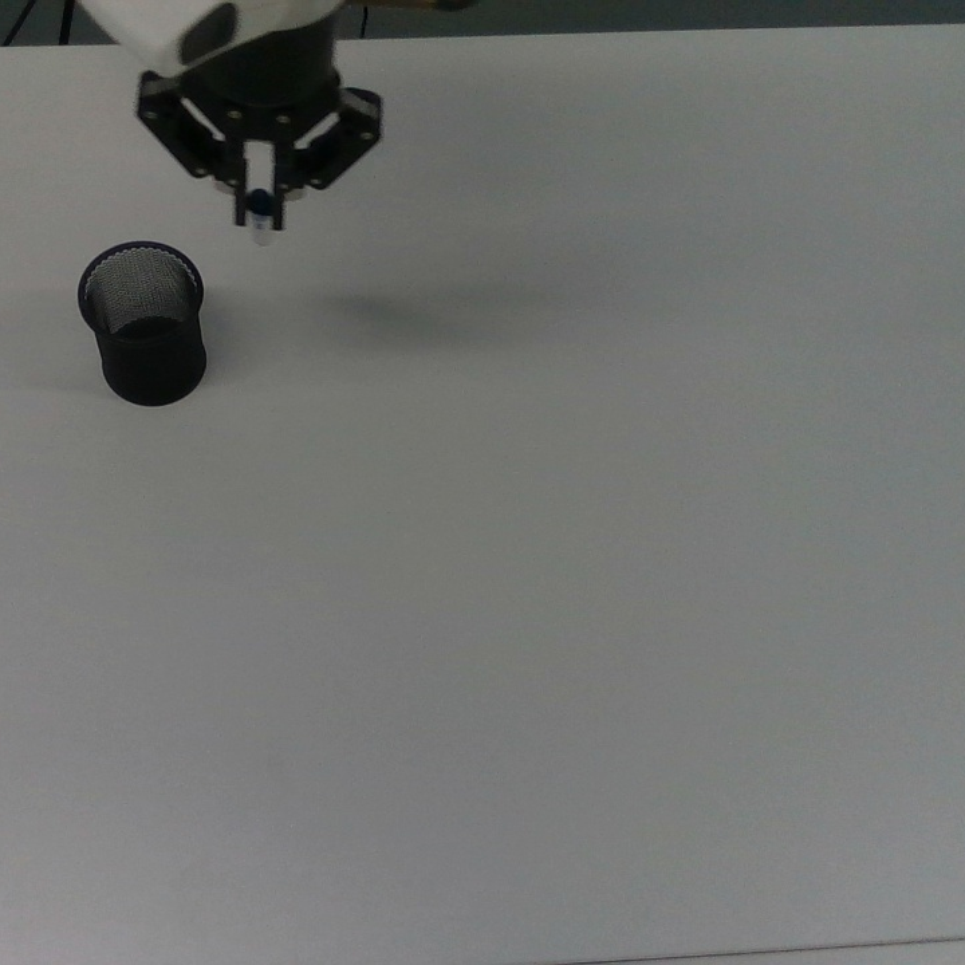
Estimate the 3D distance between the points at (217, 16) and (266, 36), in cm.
4.5
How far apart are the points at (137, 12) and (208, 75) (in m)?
0.081
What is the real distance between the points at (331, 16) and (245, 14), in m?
0.062
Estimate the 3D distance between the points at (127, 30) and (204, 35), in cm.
3.3
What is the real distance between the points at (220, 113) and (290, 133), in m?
0.038
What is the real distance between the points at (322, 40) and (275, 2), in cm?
5.4
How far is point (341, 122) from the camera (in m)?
0.638
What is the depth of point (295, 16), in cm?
53.1
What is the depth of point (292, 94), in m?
0.584
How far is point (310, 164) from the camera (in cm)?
66.8
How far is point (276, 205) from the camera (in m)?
0.692
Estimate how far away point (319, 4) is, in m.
0.534
